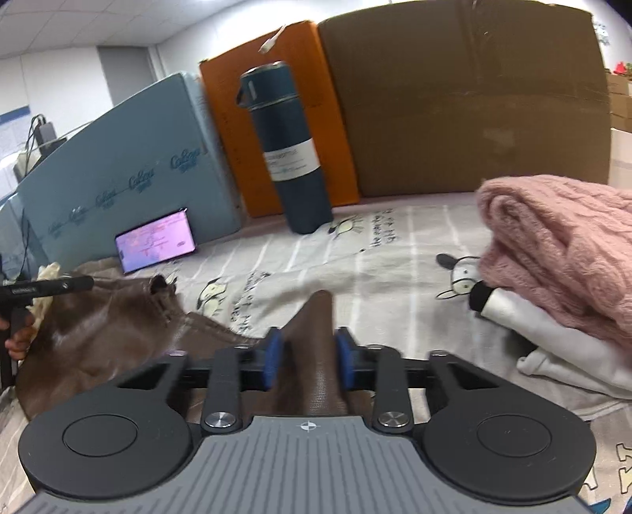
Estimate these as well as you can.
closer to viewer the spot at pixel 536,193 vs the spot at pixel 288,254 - The spot at pixel 536,193.
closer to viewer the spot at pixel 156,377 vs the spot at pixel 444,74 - The spot at pixel 156,377.
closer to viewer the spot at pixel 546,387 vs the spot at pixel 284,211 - The spot at pixel 546,387.
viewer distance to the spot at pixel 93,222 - 429 millimeters.
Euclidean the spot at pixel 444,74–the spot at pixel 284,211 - 273 millimeters.
